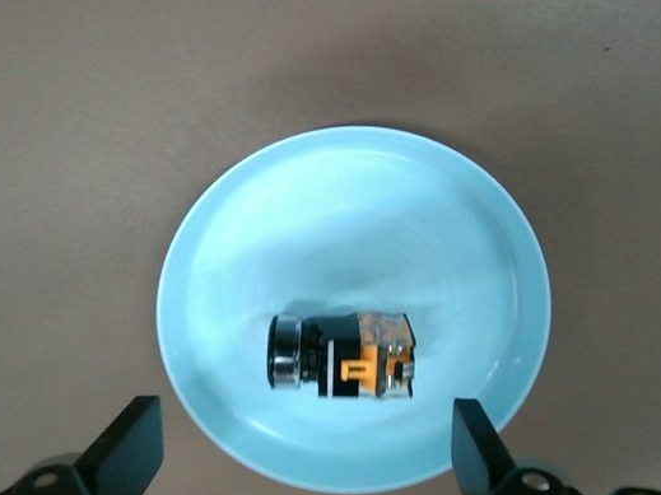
Q: which way do i move the gripper sideways to get away from the light blue plate near 345,201?
A: left
Q: is the orange switch within 3 cm of the gripper axis? Yes or no?
A: yes
Q: Assuming the orange switch stays put, should the light blue plate near 345,201 be carried down or up in the picture to reach it?
A: down
